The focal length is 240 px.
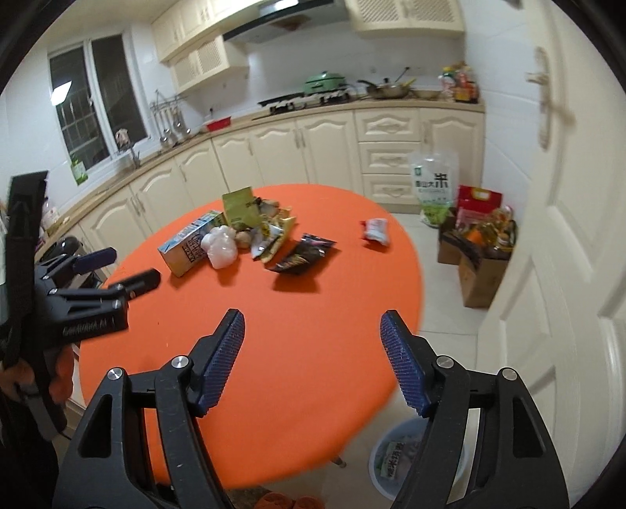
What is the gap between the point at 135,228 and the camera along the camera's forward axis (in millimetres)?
1307

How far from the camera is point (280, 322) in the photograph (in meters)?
0.241

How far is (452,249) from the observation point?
1145mm

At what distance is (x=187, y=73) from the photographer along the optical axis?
1.714m

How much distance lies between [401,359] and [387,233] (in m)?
0.252

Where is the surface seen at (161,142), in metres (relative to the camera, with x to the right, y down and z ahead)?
(-1.460, -1.074, 1.869)

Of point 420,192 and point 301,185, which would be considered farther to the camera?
point 420,192

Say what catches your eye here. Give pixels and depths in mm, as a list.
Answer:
- orange worktop (313,313): 242 mm

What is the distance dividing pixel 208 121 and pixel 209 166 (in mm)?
899

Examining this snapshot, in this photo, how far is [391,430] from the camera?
451mm

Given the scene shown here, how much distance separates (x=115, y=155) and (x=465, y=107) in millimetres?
2668

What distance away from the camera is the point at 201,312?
0.896 feet

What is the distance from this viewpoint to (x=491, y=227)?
32.85 inches

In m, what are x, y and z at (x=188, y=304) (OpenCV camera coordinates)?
(-0.162, 0.071, 0.287)

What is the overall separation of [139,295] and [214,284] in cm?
14.5

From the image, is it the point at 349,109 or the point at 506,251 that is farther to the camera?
the point at 349,109

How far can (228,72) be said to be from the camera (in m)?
1.762

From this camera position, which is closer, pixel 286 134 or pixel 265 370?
pixel 265 370
